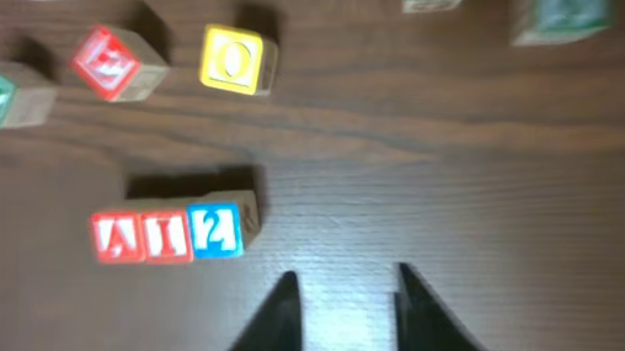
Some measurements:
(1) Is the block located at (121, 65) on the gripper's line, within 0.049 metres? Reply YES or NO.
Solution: NO.
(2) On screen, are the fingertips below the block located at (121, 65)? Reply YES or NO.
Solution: YES.
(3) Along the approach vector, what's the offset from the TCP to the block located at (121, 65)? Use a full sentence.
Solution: For the fingertips to be even with the block located at (121, 65), the arm must advance 0.140 metres.
